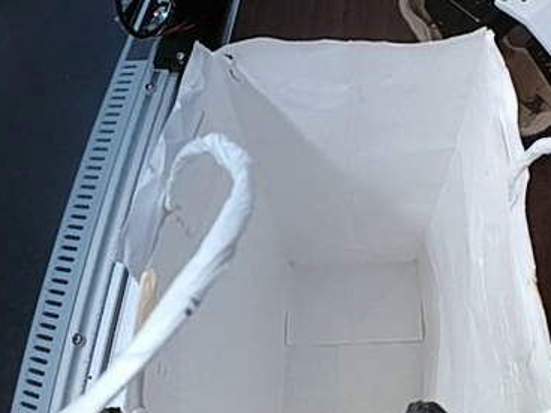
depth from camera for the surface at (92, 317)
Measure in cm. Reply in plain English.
The depth is 42.4 centimeters.
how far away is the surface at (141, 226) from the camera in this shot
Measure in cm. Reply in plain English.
Close to 16.2 centimeters.
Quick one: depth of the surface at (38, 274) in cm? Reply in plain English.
44.9 centimeters, roughly.
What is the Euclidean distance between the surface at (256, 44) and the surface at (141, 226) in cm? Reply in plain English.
roughly 8.0 centimeters
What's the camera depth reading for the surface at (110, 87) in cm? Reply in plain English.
Approximately 53.8 centimeters.
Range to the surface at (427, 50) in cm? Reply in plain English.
The camera is 18.0 centimeters from the surface at (427, 50).
